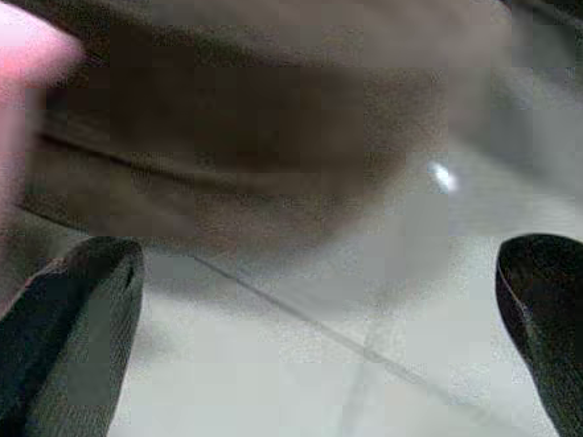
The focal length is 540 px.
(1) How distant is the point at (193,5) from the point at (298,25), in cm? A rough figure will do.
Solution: 8 cm or so.
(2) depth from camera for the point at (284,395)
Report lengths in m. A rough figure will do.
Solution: Estimated at 0.61 m.
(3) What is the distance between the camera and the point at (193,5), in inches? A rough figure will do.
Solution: Approximately 15 in.
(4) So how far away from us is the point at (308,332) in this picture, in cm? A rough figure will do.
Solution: I'd estimate 68 cm.
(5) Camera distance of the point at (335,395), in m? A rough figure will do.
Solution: 0.64 m.
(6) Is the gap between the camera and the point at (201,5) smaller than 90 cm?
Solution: Yes.
